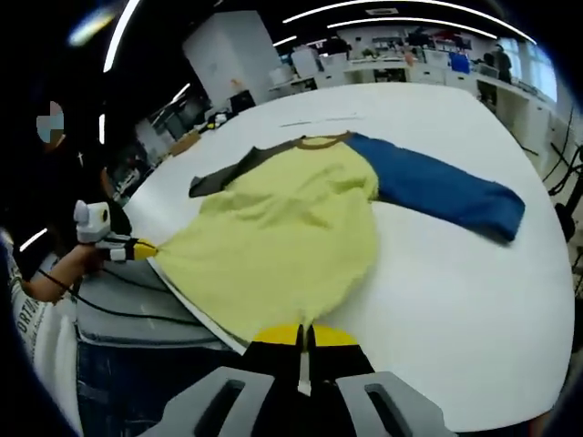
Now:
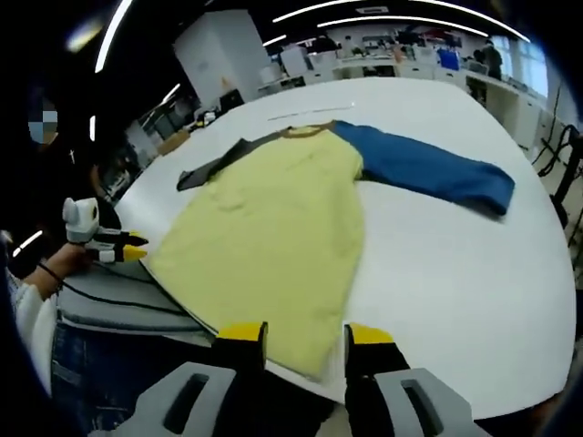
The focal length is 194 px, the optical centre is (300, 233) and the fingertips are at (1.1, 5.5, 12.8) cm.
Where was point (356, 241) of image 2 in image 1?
[369, 260]
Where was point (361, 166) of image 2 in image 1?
[376, 185]
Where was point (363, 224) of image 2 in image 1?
[377, 248]
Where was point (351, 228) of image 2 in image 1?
[364, 247]
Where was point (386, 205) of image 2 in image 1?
[400, 229]
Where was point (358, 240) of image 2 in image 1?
[371, 259]
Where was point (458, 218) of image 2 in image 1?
[469, 244]
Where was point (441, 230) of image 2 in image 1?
[450, 257]
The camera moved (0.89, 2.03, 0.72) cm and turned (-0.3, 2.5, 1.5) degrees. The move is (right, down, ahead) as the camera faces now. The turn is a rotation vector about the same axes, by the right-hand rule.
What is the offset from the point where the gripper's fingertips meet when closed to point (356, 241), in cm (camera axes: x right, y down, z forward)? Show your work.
Same point in image 1: (369, 260)
Lens distortion: too large to triangulate
Depth by eye ≈ 17.3 cm
Right of the camera = (x - centre x) × depth / focal length = (356 - 300) × 17.3 / 194 = 5.0 cm
Down from the camera = (y - centre y) × depth / focal length = (241 - 233) × 17.3 / 194 = 0.7 cm
Offset = (right, down, depth) - fingertips = (5.0, 0.7, 17.3) - (1.1, 5.5, 12.8) = (3.9, -4.8, 4.5) cm
Would closing now pinch that exact spot? no
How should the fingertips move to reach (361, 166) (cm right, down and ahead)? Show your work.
Same point in image 1: (376, 185)
Lens distortion: small
Without the rotation = (376, 185) rotated by (0.3, -2.5, -1.5) degrees = (365, 183)
Disparity in y = 183 - 166 = 17 px
Pixels from centre = 183 - 233 = -50 px
Depth = (focal length × move down - pixels from centre × move ahead) / disparity = (194 × 2.03 - (-50) × 0.72) / 17 = (393.82 - (-36)) / 17 = 429.82 / 17 = 25.3 cm
Right of the camera ≈ 8.5 cm
Down from the camera ≈ -9.4 cm
Offset = (right, down, depth) - fingertips = (8.5, -9.4, 25.3) - (1.1, 5.5, 12.8) = (7.4, -14.9, 12.5) cm
Would closing now pinch that exact spot? no
